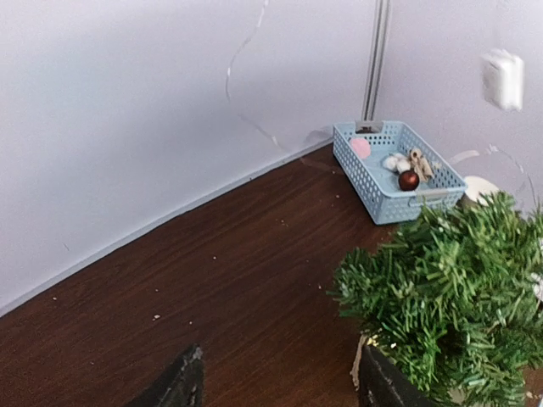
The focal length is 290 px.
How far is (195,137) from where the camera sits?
0.52 metres

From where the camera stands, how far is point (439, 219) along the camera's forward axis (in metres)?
0.19

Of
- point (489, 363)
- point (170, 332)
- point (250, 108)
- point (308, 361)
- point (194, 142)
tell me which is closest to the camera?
point (489, 363)

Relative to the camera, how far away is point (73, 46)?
284 mm

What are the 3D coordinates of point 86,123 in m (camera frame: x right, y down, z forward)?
(-0.298, -0.138, 0.359)

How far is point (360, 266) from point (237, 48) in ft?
1.48

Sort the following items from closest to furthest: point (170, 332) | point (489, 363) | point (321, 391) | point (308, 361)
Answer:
point (489, 363)
point (321, 391)
point (308, 361)
point (170, 332)

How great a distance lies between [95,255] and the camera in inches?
18.52

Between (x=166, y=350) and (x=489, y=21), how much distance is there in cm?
92.2

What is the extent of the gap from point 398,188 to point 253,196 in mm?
321

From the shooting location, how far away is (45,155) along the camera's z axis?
0.33 meters

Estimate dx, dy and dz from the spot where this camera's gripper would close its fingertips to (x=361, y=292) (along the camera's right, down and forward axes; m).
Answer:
(0.058, 0.004, 0.100)

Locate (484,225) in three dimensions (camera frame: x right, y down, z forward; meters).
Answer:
(0.132, 0.009, 0.151)

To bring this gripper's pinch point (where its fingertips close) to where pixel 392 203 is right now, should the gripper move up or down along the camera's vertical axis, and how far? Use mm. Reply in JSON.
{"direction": "up", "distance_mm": 68}

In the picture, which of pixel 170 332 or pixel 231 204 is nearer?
pixel 170 332

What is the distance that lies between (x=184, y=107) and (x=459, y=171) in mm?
729

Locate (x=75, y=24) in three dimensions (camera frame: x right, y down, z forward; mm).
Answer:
(-284, -263, 267)

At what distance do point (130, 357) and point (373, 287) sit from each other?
34.5cm

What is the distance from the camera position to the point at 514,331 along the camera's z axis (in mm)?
141

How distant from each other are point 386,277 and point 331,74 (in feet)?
2.06

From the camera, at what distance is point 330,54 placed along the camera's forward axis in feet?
2.04

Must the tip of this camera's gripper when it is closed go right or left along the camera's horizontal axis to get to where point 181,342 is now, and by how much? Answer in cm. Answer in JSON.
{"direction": "left", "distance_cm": 13.7}

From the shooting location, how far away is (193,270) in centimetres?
44.7

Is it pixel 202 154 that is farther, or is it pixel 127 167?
pixel 202 154

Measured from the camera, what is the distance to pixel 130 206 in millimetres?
490

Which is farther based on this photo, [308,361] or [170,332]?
[170,332]

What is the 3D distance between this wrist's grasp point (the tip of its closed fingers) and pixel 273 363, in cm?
28.5
